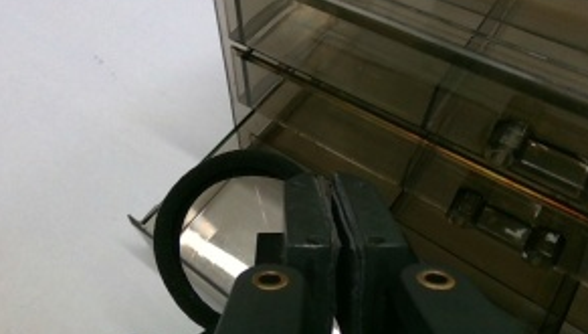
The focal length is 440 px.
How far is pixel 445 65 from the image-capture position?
0.120m

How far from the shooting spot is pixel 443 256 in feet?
0.601

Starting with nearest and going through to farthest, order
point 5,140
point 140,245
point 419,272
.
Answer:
point 419,272
point 140,245
point 5,140

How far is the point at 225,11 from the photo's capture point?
0.155m

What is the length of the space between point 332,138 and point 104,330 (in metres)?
0.120

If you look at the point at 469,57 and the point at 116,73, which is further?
the point at 116,73

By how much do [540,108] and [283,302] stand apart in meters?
0.085

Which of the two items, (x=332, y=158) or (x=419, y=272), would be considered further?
(x=332, y=158)

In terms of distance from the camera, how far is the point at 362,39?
0.130 m

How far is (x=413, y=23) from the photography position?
4.78 inches

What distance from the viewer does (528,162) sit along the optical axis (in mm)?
114

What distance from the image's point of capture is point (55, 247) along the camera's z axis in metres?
0.195

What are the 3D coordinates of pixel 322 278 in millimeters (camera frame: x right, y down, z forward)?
(5, 20, 77)

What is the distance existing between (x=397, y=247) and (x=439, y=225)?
0.124 metres

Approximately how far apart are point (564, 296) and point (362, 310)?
0.131 meters

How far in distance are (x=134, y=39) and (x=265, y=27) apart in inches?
6.33

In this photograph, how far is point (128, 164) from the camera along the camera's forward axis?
221 millimetres

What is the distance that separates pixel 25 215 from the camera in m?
0.205

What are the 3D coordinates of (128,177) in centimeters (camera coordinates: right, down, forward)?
(-8.3, 0.5, 21.7)

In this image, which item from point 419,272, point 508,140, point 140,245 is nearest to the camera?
point 419,272

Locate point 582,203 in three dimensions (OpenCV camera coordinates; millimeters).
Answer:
(73, 9, 111)

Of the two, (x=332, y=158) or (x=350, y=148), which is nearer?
(x=350, y=148)

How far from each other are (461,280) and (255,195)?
0.147 meters
